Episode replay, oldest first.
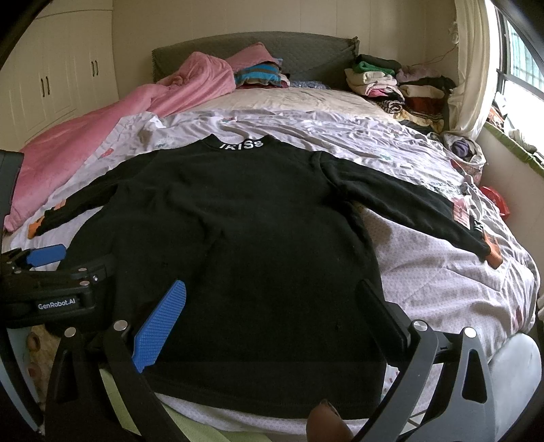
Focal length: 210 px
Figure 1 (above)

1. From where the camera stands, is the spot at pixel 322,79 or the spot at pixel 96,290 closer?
The spot at pixel 96,290
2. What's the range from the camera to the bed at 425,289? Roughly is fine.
Approx. 185 mm
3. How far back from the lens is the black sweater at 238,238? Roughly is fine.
Approx. 236 mm
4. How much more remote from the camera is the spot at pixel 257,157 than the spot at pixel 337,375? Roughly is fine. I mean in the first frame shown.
Approx. 253 mm
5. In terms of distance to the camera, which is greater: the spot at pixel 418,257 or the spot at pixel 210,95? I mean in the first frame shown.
The spot at pixel 210,95
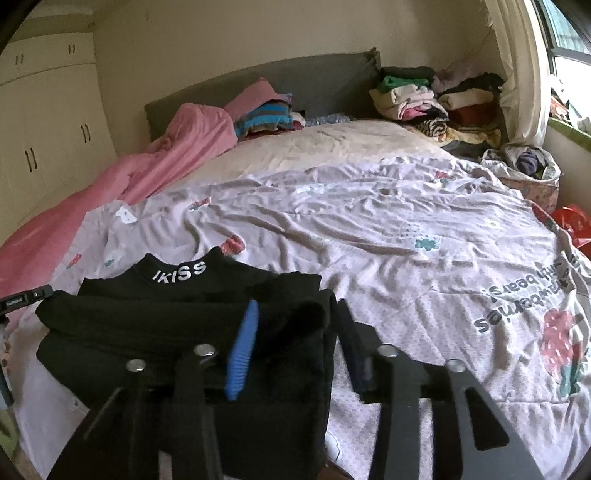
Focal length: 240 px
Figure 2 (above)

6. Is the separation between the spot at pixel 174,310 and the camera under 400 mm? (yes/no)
Yes
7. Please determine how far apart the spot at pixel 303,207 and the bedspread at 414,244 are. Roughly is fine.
Approx. 210 mm
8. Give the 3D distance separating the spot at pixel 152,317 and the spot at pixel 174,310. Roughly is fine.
Approx. 24 mm
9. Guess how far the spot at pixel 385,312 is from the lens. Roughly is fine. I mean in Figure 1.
Approx. 75 mm
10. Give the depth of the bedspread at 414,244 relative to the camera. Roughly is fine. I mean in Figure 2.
Approx. 294 mm
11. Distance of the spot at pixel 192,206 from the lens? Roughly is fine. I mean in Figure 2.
Approx. 560 mm
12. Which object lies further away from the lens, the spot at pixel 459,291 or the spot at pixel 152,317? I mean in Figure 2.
The spot at pixel 459,291
